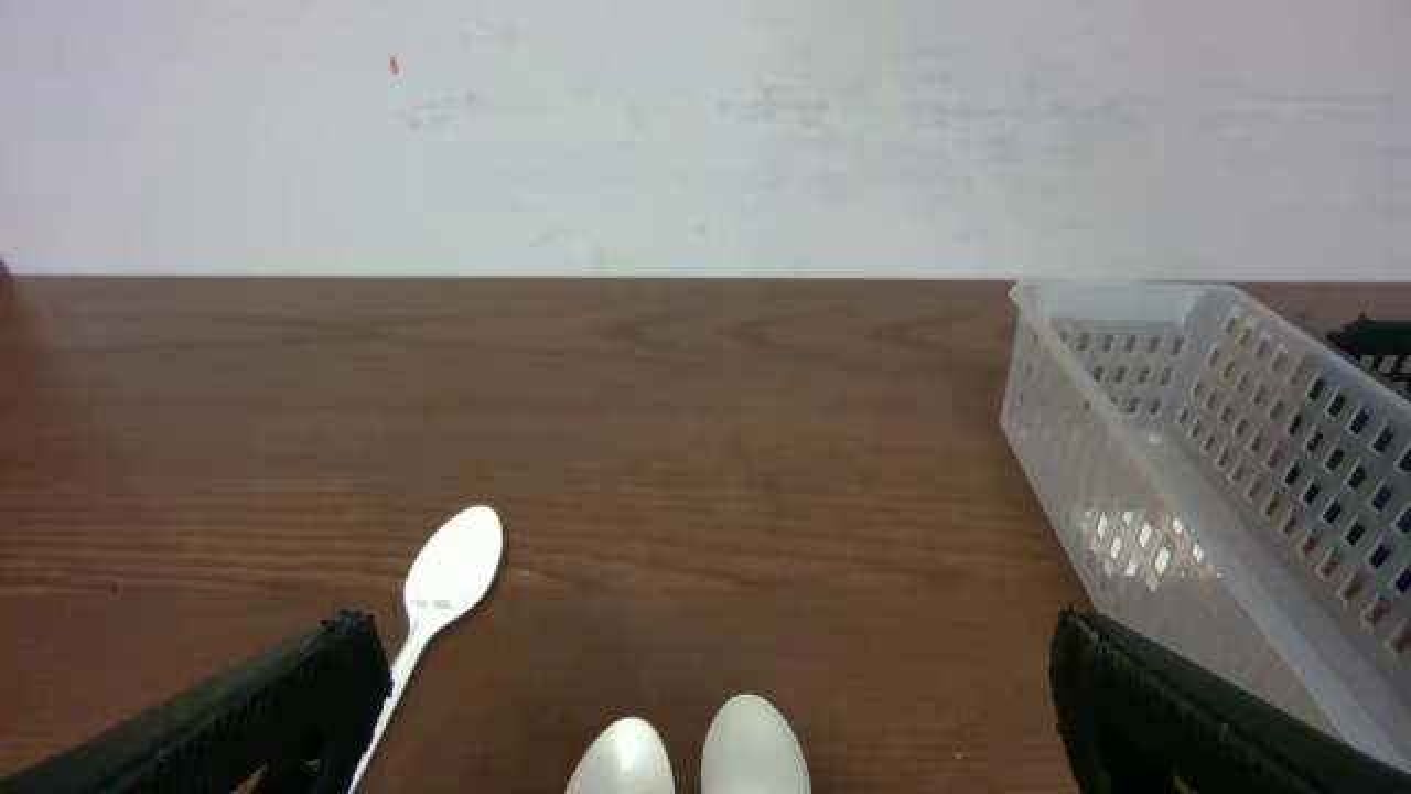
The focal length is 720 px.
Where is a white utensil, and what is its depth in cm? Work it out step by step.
Location: (752, 759)
Edge pixels: (706, 744), (799, 744)
Size in pixels = 799 − 706 = 93 px
True size ≈ 3.3 cm
Depth = focal length × true size ÷ size in pixels = 720 × 3.3 ÷ 93 = 25.5 cm
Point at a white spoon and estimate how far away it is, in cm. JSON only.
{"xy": [457, 561], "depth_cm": 32.2}
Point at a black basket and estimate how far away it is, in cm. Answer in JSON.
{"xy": [1374, 340], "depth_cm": 37.6}
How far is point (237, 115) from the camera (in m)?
0.541
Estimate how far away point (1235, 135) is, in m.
0.578
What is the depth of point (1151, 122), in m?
0.567
